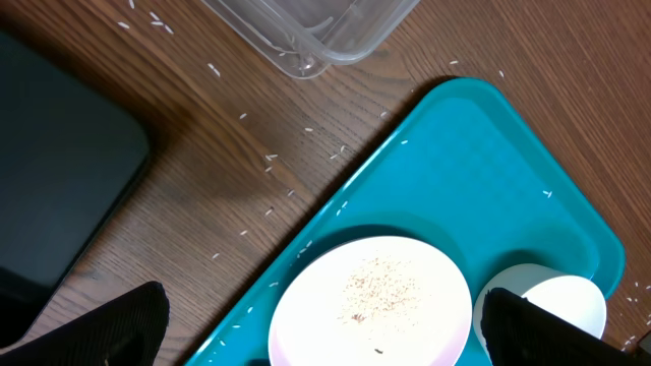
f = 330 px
Prompt: What's the sideways correction so the jaws line up with the tray at column 462, row 186?
(a) 12 cm to the left (b) 12 cm to the right
Response: b

Prompt: Teleop check — nudging the hand 12 cm forward, would it still be short of the tray at column 462, row 186?
(a) No (b) Yes
Response: b

